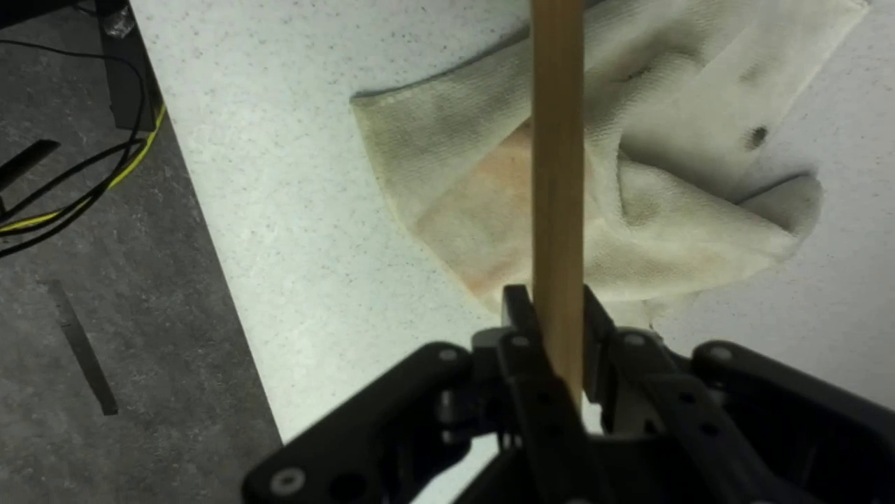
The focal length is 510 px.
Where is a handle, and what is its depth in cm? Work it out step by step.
Pixel: (556, 176)
Endpoints: (532, 206), (583, 206)
Size in pixels = 583 − 532 = 51 px
Actual size ≈ 1.4 cm
Depth = focal length × actual size ÷ size in pixels = 510 × 1.4 ÷ 51 = 14.0 cm
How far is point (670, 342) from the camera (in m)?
0.413
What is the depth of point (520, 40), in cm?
25.7
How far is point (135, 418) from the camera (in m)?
1.537
